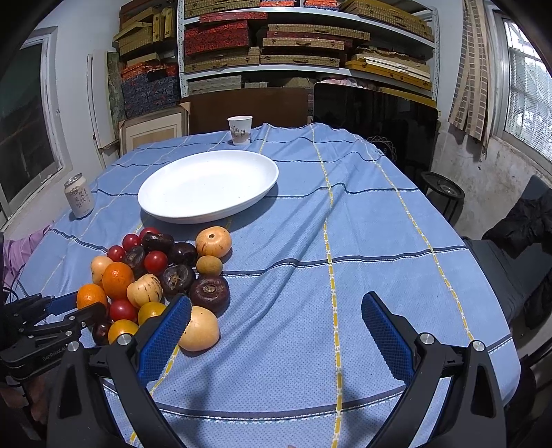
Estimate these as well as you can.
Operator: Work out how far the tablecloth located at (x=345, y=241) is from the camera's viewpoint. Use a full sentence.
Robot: Seen from the camera, the tablecloth located at (x=345, y=241) lies at a depth of 27.0 centimetres.
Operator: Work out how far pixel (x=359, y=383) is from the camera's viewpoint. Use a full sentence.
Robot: Seen from the camera, pixel (x=359, y=383) lies at a depth of 13.6 centimetres.
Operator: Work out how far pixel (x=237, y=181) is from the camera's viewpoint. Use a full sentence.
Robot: Seen from the camera, pixel (x=237, y=181) lies at a depth of 38.7 centimetres.
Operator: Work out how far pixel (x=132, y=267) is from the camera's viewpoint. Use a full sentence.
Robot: Seen from the camera, pixel (x=132, y=267) lies at a depth of 21.4 centimetres.
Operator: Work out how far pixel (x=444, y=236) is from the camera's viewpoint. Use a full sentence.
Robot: Seen from the camera, pixel (x=444, y=236) lies at a depth of 26.1 centimetres.
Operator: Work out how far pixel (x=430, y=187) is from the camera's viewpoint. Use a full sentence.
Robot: Seen from the camera, pixel (x=430, y=187) lies at a depth of 110.4 centimetres.
